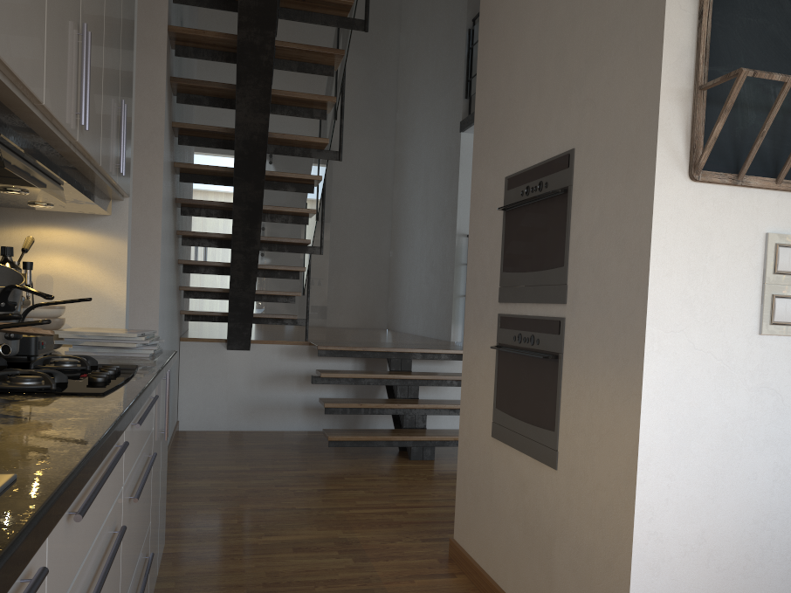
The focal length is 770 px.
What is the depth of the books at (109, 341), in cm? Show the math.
Edge pixels: (62, 342), (159, 341)
Physical size ~ 32.7 cm
Size in the image = sqrt((159 - 62)**2 + (342 - 341)**2) = 97 px
Depth = focal length * physical size / size in the image = 770 * 32.7 / 97 = 259.6 cm
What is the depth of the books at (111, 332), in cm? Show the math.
Edge pixels: (54, 332), (156, 334)
Physical size ~ 34.2 cm
Size in the image = sqrt((156 - 54)**2 + (334 - 332)**2) = 102 px
Depth = focal length * physical size / size in the image = 770 * 34.2 / 102 = 258.2 cm
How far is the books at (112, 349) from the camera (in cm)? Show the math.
Edge pixels: (67, 350), (159, 349)
Physical size ~ 31.5 cm
Size in the image = sqrt((159 - 67)**2 + (350 - 349)**2) = 92 px
Depth = focal length * physical size / size in the image = 770 * 31.5 / 92 = 263.6 cm
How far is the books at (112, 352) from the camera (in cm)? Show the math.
Edge pixels: (66, 350), (156, 353)
Physical size ~ 30.4 cm
Size in the image = sqrt((156 - 66)**2 + (353 - 350)**2) = 90 px
Depth = focal length * physical size / size in the image = 770 * 30.4 / 90 = 260.1 cm
